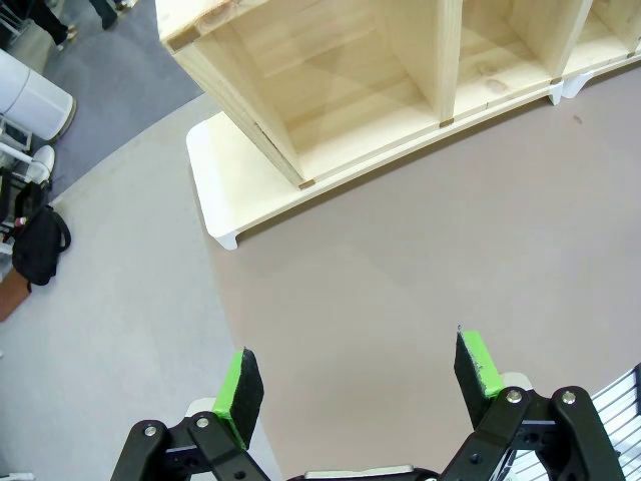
Does the camera see point (334, 72) at a greater distance than point (166, 367)? Write 1 for yes and 0 for no.
=> 0
Estimate depth: point (576, 104). Answer in inches. Just the number.
=> 16.8
depth check: point (367, 328) vs point (172, 413), which is farther
=> point (172, 413)
In the actual world, point (172, 413) is how far from point (166, 367), in inches? Just the number.
=> 7.9
